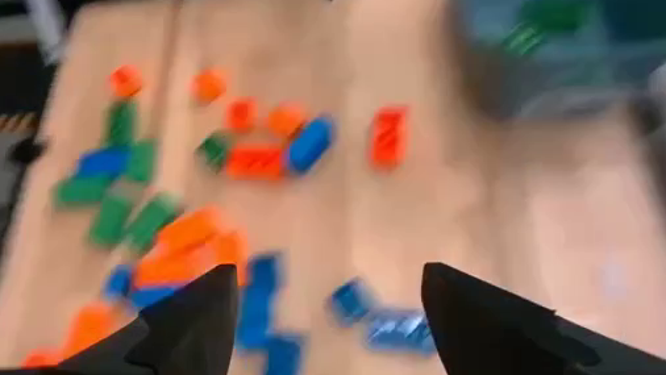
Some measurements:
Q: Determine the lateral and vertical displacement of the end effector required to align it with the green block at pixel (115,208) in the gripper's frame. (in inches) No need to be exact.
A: left: 8 inches, then down: 5 inches
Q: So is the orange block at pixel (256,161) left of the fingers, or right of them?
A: left
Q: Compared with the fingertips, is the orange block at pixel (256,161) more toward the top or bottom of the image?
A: top
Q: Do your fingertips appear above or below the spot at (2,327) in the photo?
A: above
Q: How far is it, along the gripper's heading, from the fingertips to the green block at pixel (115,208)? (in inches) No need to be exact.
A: about 14 inches
